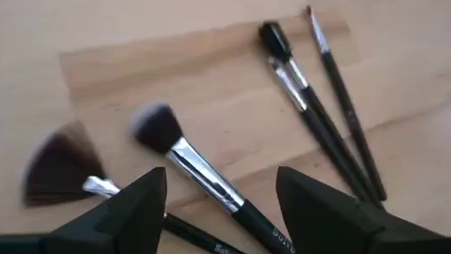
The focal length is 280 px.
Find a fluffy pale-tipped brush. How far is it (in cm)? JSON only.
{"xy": [178, 152], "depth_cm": 14.5}
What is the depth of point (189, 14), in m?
0.168
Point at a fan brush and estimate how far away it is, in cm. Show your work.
Location: (59, 163)
Edge pixels: (45, 140), (70, 201)
Apparent size = √((70 - 45)² + (201 - 140)²) = 66 px
True size ≈ 3.1 cm
Distance from the camera = focal length · true size / apparent size = 280 · 3.1 / 66 = 13.2 cm
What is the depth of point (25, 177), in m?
0.127
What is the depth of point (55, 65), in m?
0.140
